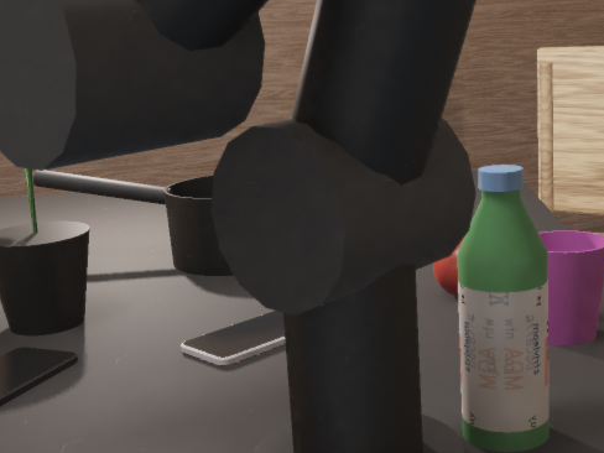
Q1. distance camera the cup at (574, 284)
(A) 128 cm (B) 86 cm
A1. (B) 86 cm

Q2. How far does the bottle at (504, 319) sit from the cup at (574, 284)?
(A) 10 cm (B) 22 cm (C) 5 cm
A2. (B) 22 cm

Q3. Distance from camera: which is greater, the bottle at (504, 319) or the surface at (37, 324)?
(A) the bottle at (504, 319) (B) the surface at (37, 324)
A3. (B) the surface at (37, 324)

Q4. Say the depth of the surface at (21, 211).
(A) 327 cm (B) 166 cm (C) 233 cm
A4. (B) 166 cm

Q5. How much extra distance from the camera does the surface at (547, 97) have compared with the surface at (557, 306)?
(A) 13 cm (B) 27 cm (C) 119 cm (D) 57 cm
A5. (C) 119 cm

Q6. From this vantage point, how far off is the surface at (297, 416)?
(A) 60 cm (B) 33 cm
A6. (A) 60 cm

